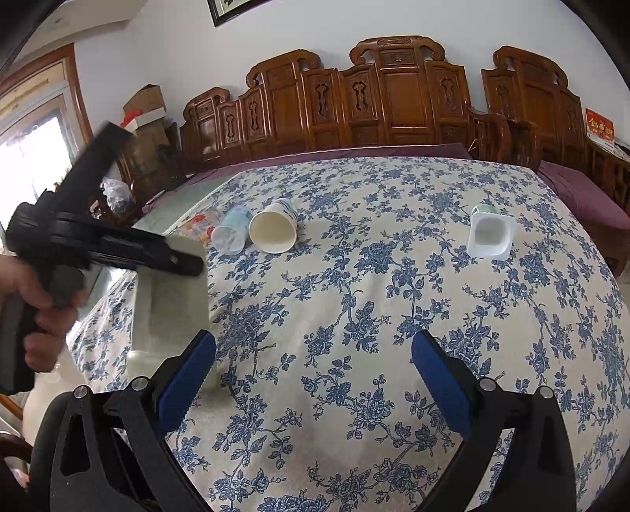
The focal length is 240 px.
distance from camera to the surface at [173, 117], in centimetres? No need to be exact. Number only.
162

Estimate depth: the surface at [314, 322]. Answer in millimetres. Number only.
254

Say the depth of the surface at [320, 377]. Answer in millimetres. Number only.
204

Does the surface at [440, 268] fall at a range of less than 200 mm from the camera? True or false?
false

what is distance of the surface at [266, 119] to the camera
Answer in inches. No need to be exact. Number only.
53

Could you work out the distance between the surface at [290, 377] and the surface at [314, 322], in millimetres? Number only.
67

